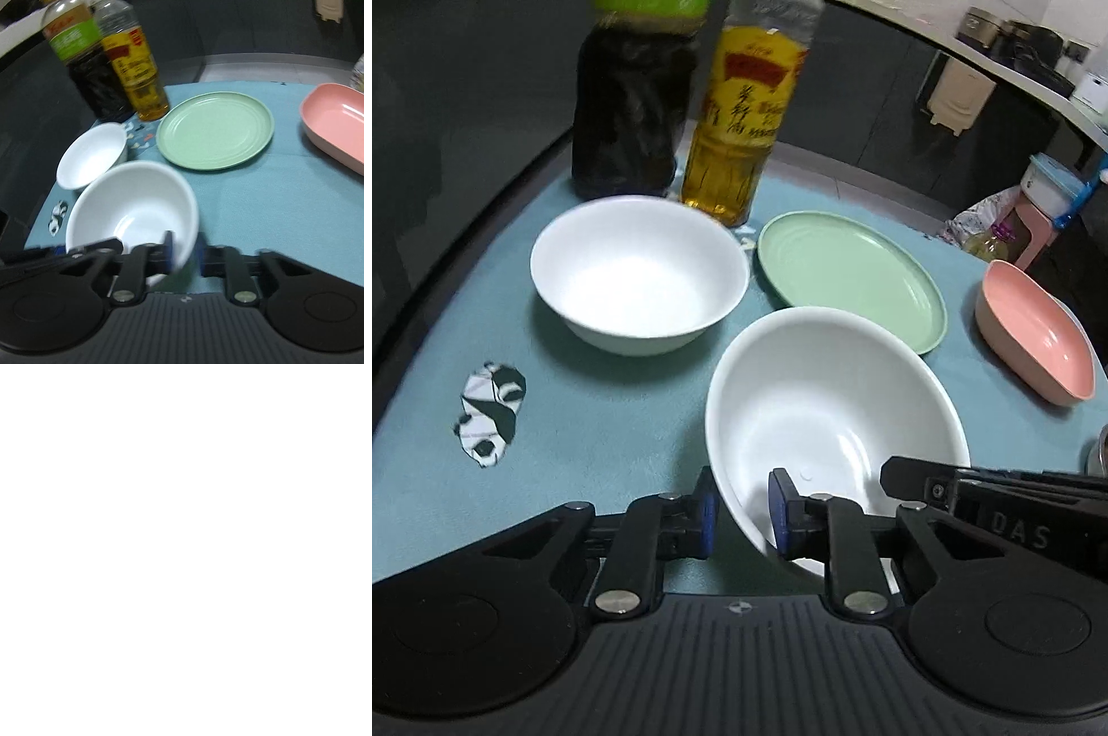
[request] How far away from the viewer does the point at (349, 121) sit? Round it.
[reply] approx. 20 centimeters
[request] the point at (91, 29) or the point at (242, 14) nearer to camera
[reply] the point at (91, 29)
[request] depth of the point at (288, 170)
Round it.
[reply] approx. 19 centimeters
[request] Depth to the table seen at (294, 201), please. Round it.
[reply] approx. 17 centimeters
